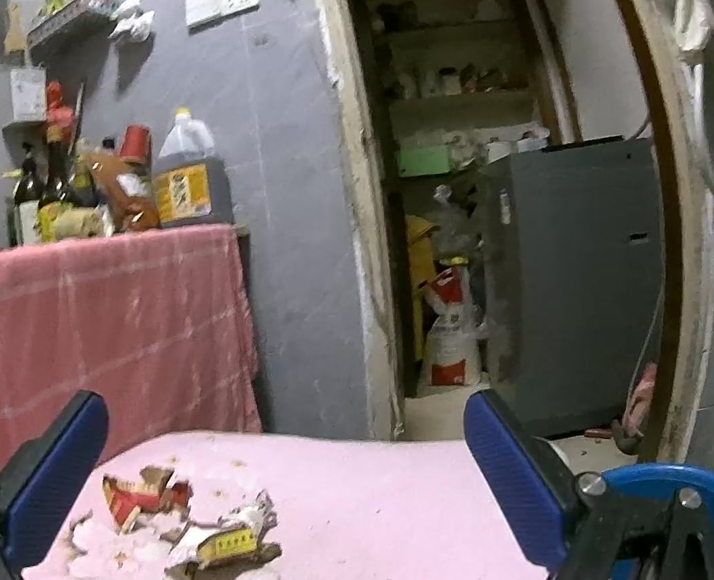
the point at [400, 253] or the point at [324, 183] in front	The point at [324, 183]
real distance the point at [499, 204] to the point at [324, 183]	0.653m
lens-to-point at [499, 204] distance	1.170m
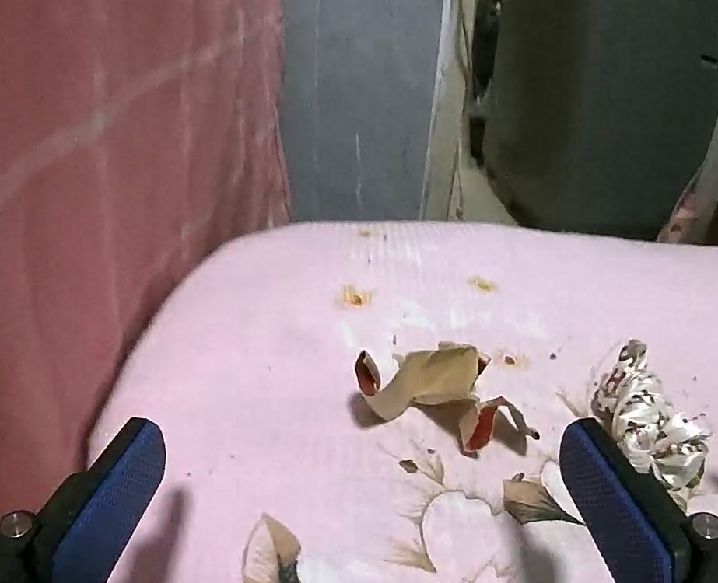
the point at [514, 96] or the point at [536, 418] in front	The point at [536, 418]
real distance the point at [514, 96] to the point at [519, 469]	1.276m
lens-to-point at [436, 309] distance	0.213m
